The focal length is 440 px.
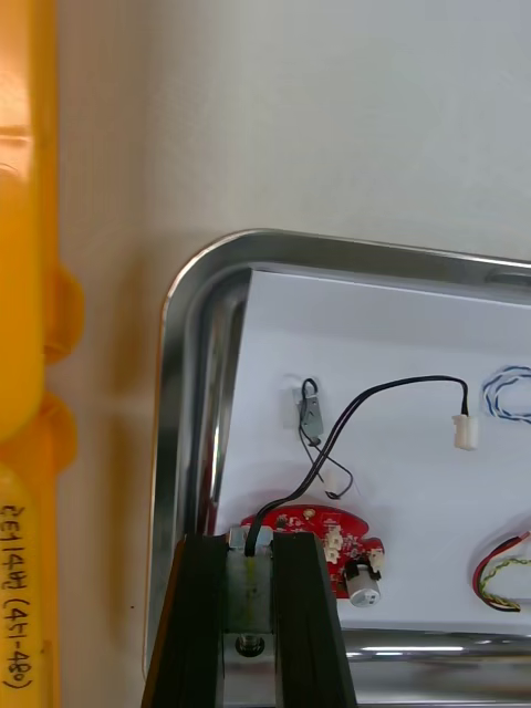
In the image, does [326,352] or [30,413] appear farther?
[326,352]

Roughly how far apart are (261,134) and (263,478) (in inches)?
6.31

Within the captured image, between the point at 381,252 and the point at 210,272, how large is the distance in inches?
2.53

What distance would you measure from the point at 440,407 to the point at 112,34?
215 mm

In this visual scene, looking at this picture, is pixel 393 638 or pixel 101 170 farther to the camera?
pixel 393 638

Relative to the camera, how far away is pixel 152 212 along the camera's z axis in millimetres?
181

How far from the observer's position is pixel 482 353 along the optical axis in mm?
209

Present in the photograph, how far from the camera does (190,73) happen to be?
0.17 m

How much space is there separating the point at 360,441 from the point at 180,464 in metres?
0.09

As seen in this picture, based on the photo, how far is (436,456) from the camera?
0.23 meters

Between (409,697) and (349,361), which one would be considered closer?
(349,361)

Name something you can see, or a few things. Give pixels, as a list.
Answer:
- thin black cable [382, 386]

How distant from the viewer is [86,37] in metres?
0.16

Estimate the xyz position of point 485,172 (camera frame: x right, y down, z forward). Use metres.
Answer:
(0.100, -0.074, 0.186)

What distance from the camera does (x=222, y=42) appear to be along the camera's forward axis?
164 millimetres

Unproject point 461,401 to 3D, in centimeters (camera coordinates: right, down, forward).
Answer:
(10.4, 2.9, 21.6)

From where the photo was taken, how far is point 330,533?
0.708 ft

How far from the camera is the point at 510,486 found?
23.6 cm
